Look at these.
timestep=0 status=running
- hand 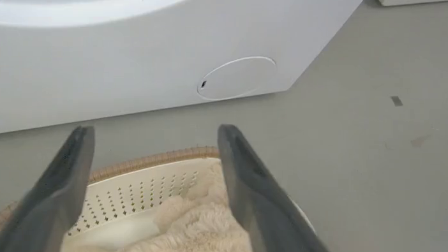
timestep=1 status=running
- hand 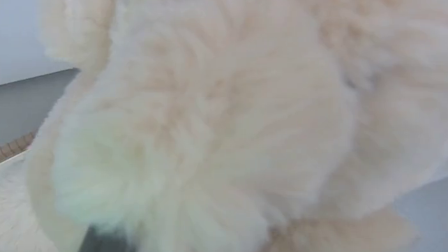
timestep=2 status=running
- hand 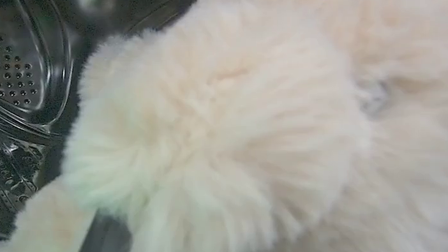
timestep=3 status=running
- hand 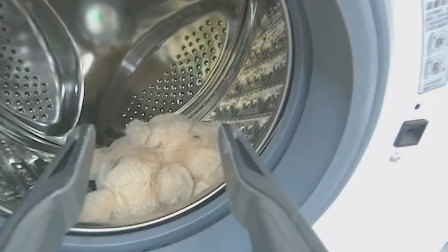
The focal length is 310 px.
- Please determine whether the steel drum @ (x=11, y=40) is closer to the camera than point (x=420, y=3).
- no
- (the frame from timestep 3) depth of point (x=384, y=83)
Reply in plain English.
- 222 millimeters or so.
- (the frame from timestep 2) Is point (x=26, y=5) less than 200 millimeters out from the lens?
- no
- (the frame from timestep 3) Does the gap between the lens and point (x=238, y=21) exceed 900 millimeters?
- no
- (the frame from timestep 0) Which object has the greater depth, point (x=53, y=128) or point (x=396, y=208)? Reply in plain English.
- Point (x=396, y=208), I'd say.
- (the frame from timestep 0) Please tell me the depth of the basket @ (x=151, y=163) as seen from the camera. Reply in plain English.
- Approximately 312 millimeters.
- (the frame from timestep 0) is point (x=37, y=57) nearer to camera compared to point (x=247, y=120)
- yes
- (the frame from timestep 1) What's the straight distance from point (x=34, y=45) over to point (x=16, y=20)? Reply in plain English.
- About 47 millimeters, straight-line.
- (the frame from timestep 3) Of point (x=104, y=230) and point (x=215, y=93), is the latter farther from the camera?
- yes
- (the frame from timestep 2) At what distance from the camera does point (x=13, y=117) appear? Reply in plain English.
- Around 451 millimeters.
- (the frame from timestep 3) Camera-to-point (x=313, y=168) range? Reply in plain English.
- 262 millimeters or so.
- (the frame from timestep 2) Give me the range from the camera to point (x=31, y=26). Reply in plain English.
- Roughly 397 millimeters.
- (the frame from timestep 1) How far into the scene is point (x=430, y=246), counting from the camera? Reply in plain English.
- Looks like 506 millimeters.
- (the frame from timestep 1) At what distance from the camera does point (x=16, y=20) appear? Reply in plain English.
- Depth: 265 millimeters.
